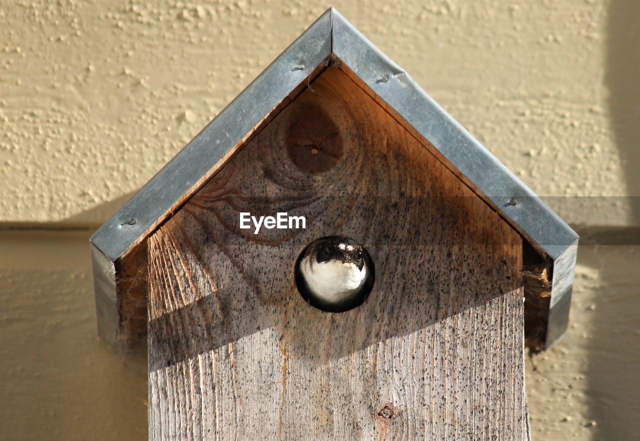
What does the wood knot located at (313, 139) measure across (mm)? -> 23
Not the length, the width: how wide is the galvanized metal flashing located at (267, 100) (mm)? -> 165
